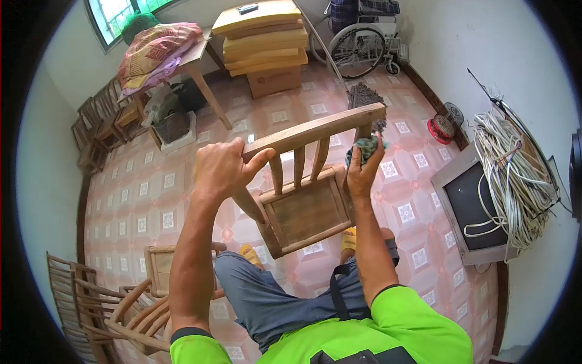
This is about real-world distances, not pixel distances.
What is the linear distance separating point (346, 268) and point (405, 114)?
1.426 meters

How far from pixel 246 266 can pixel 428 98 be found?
2073 millimetres

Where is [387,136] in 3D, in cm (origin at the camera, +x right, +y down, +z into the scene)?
(63.2, -30.0, 125.3)

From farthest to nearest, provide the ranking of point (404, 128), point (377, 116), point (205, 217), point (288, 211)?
point (404, 128) > point (288, 211) > point (377, 116) > point (205, 217)

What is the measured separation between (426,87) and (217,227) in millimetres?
2269

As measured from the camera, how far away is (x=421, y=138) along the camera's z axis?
1.287 metres

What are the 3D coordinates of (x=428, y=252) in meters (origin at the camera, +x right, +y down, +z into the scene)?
(0.828, 0.492, 0.939)

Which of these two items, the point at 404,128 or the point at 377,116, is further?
the point at 404,128

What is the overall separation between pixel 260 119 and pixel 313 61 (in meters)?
0.811

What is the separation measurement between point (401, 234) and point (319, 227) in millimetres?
625

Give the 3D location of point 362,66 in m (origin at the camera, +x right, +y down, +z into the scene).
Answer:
(0.638, -1.147, 1.628)

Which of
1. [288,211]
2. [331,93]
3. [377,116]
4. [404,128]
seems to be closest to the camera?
[377,116]

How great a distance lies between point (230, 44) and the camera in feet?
2.701

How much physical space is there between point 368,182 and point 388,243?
22.4 cm

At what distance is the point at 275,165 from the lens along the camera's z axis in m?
0.405

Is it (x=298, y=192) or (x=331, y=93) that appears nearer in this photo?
(x=298, y=192)

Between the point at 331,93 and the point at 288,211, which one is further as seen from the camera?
the point at 331,93

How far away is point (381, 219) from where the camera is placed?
1.007 m

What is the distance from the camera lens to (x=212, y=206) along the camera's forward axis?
26.3 centimetres

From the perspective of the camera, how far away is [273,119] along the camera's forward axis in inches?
51.03

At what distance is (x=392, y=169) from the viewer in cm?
113.8

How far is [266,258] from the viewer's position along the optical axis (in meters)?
0.952

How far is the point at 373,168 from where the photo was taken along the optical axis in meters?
0.420
